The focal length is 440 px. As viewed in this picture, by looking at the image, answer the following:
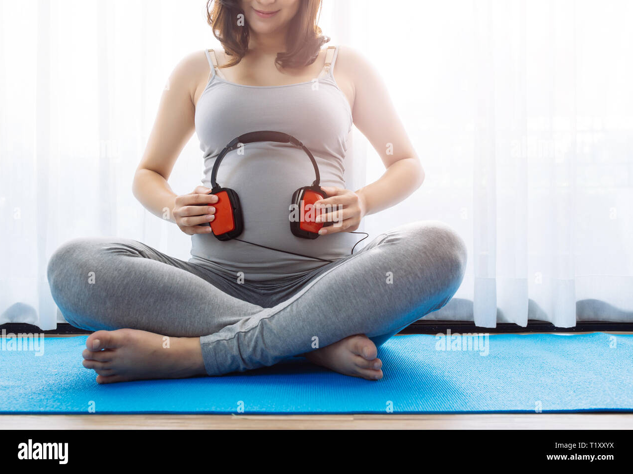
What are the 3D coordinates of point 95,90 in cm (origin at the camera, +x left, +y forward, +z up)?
(60, 121, 40)

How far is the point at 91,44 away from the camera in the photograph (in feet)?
3.96

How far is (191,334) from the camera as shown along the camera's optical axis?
2.33 ft

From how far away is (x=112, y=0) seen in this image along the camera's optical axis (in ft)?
3.87

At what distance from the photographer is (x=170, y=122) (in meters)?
0.99

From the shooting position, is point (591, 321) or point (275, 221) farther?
point (591, 321)

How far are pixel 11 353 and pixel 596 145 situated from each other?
1495 mm

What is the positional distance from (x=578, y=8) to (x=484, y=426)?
115cm

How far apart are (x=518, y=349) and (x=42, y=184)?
122cm

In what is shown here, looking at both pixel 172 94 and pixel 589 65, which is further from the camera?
pixel 589 65

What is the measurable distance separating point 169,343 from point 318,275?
264 mm

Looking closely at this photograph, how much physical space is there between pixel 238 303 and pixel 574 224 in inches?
35.9

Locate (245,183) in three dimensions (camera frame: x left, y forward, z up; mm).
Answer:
(135, 842, 101)

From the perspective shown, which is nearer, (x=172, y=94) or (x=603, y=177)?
(x=172, y=94)

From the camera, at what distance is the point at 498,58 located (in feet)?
3.81

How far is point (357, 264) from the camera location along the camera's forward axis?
69cm

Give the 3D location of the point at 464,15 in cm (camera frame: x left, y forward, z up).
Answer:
(-39, 117, 59)

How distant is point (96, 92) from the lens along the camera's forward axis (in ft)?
3.97

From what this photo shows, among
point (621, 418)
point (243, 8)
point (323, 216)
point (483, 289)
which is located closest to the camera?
point (621, 418)

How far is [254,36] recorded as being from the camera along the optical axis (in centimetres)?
98

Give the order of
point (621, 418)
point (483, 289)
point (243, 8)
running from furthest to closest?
1. point (483, 289)
2. point (243, 8)
3. point (621, 418)

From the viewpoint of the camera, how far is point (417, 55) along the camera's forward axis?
3.93 ft
